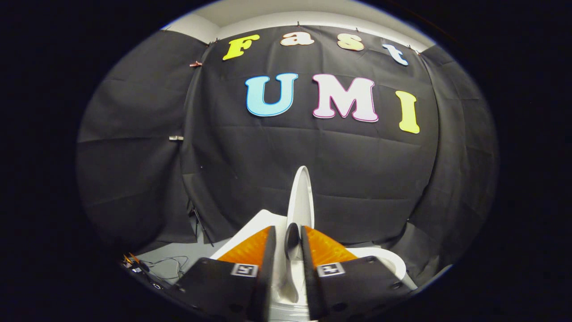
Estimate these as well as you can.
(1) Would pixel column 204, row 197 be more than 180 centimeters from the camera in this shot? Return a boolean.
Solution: false
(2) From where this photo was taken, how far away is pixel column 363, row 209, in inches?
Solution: 29.1 inches
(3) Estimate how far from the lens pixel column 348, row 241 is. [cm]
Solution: 81.3 centimeters
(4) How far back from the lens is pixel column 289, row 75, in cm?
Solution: 69.6 centimeters
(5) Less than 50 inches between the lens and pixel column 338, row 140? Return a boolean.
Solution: true
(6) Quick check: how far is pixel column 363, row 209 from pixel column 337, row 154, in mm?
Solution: 401 millimeters
